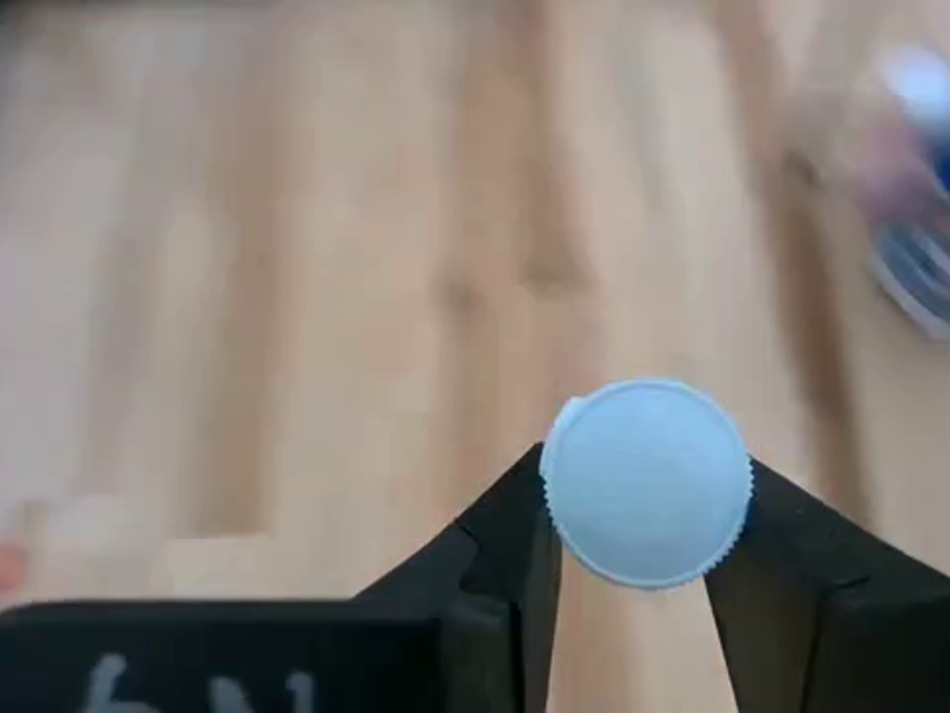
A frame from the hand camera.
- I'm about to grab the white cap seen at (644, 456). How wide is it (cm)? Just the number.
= 3
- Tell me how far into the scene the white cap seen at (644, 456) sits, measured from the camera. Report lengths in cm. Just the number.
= 9
